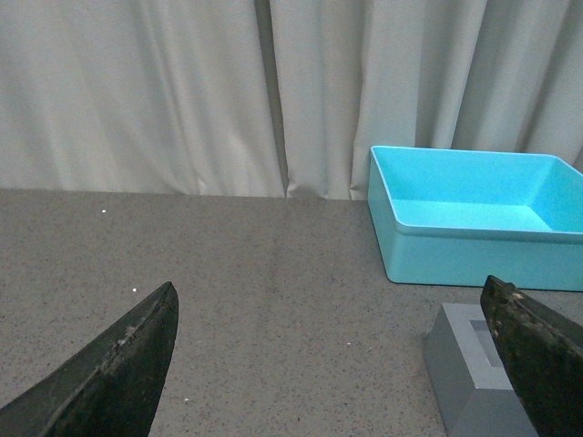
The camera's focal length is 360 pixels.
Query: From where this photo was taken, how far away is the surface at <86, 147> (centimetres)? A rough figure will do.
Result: 63 centimetres
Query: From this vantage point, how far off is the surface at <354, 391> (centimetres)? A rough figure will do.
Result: 36 centimetres
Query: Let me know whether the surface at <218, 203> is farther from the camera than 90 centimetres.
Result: no
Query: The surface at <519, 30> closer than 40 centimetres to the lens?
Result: no
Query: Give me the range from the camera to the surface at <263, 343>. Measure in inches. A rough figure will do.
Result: 16 inches
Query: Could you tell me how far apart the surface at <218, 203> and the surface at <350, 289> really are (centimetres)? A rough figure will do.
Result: 30 centimetres
